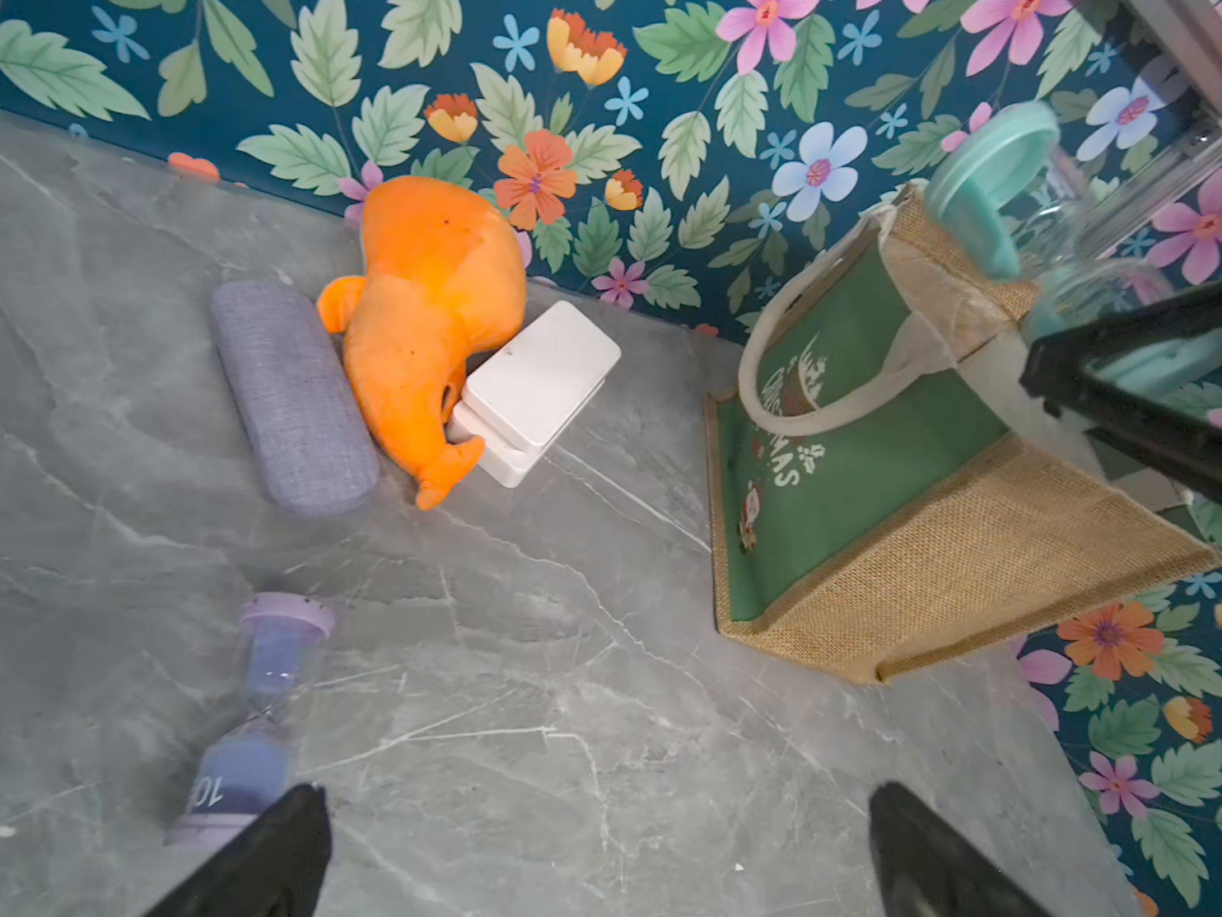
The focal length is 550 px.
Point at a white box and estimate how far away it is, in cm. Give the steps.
Pixel: (541, 376)
Edges: (491, 357), (570, 423)
Apparent size = sqrt((570 - 491)**2 + (423 - 357)**2) = 103 px
Physical size ~ 6.9 cm
Distance from the camera = focal length * physical size / apparent size = 550 * 6.9 / 103 = 36.8 cm
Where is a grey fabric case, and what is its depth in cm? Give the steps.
Pixel: (292, 401)
Edges: (249, 280), (337, 513)
Apparent size = sqrt((337 - 249)**2 + (513 - 280)**2) = 249 px
Physical size ~ 15.5 cm
Distance from the camera = focal length * physical size / apparent size = 550 * 15.5 / 249 = 34.2 cm
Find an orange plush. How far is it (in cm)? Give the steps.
Pixel: (434, 298)
Edges: (380, 446), (458, 185)
Apparent size = sqrt((458 - 380)**2 + (446 - 185)**2) = 272 px
Physical size ~ 17.7 cm
Distance from the camera = focal length * physical size / apparent size = 550 * 17.7 / 272 = 35.8 cm
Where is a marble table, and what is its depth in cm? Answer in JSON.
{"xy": [614, 685], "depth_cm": 36.9}
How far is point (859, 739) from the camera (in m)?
0.451
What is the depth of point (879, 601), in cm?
37.2
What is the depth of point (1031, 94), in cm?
48.1
